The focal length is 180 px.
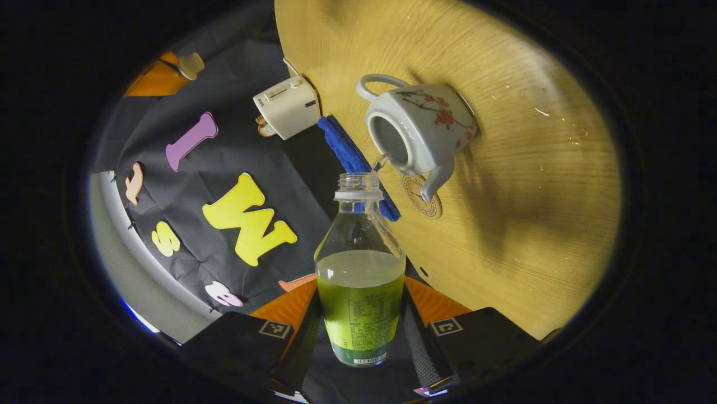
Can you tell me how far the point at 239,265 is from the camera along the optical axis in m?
0.63

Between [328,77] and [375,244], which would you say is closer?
[375,244]

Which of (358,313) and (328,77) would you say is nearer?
(358,313)

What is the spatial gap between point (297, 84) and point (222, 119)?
39.6 cm

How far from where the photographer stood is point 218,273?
622mm

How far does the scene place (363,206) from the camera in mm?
92

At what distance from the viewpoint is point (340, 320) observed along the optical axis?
0.09 m

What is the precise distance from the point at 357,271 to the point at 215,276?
0.97 m

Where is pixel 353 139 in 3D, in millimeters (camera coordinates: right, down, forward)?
(-11, -183, 414)

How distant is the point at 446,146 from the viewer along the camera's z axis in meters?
0.09

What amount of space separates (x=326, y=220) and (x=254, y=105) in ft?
1.89

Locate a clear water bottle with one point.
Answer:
(360,280)

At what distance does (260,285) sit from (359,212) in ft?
2.80

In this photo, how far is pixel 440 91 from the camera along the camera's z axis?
8.3cm

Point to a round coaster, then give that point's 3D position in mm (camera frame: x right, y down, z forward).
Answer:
(429, 209), at (121, 6, 284)

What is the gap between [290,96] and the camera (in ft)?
1.11

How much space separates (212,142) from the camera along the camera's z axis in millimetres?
478

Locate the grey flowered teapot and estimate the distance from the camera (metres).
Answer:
(425, 128), 0.083 metres

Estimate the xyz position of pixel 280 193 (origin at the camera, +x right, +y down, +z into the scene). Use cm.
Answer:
(-27.3, -4.7, 58.8)

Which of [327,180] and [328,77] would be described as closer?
[328,77]
